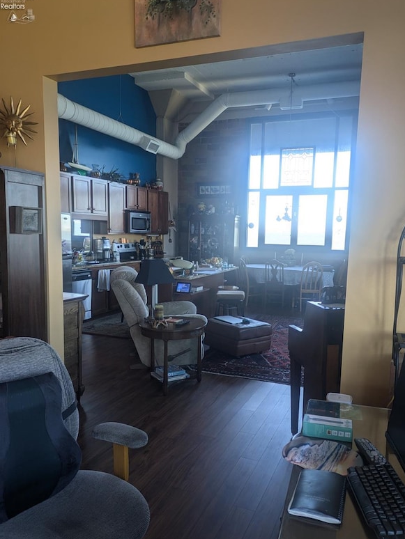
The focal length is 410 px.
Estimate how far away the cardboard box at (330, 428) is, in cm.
154.6
